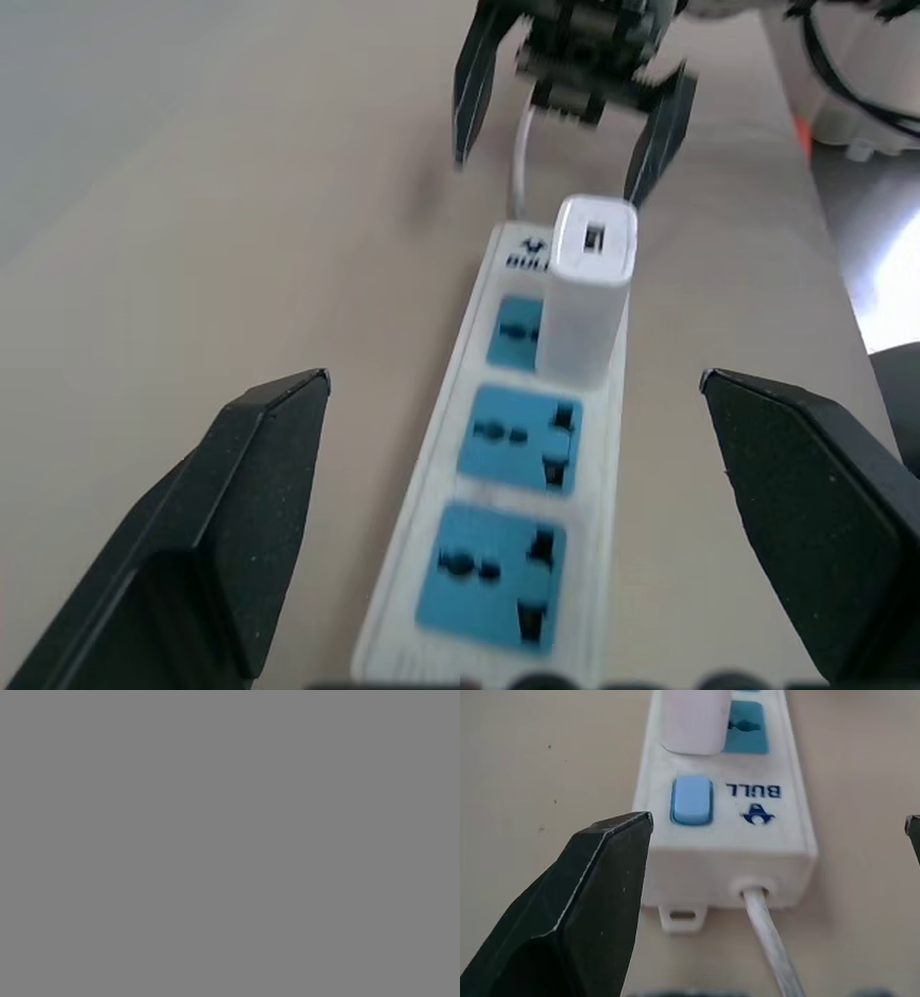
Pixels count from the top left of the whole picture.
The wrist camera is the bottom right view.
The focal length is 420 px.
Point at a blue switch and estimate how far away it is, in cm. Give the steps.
Pixel: (690, 800)
Opposite edges: (672, 800), (713, 800)
Size in the image = 713 − 672 = 41 px
True size ≈ 1.3 cm
Distance = focal length × true size / size in the image = 420 × 1.3 / 41 = 13.3 cm
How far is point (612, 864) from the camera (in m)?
0.074
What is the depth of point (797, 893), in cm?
14.1
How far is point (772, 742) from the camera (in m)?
0.165
